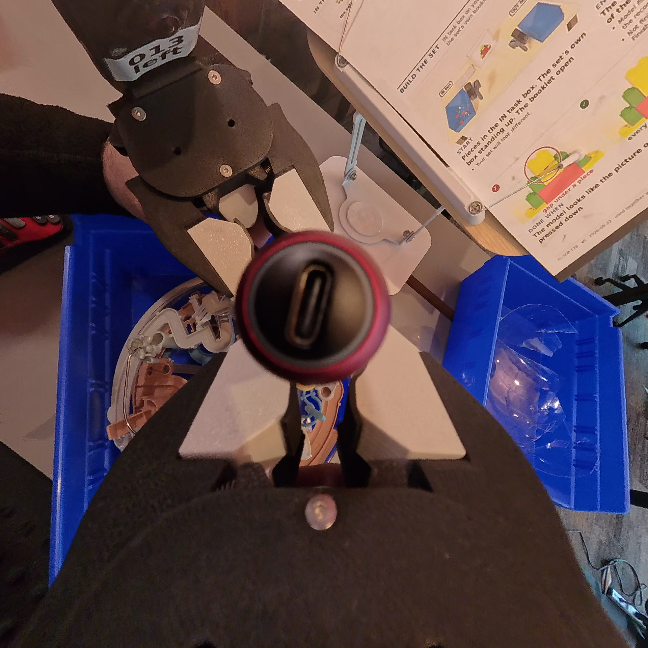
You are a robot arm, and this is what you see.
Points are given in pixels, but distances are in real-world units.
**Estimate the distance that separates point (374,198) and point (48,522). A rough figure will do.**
about 21 inches

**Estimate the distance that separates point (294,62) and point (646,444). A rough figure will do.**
about 142 inches

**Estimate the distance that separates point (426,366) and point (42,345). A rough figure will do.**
about 14 inches

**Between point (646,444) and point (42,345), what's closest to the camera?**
point (42,345)

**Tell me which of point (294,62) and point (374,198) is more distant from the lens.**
point (294,62)

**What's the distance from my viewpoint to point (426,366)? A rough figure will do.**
about 3 inches

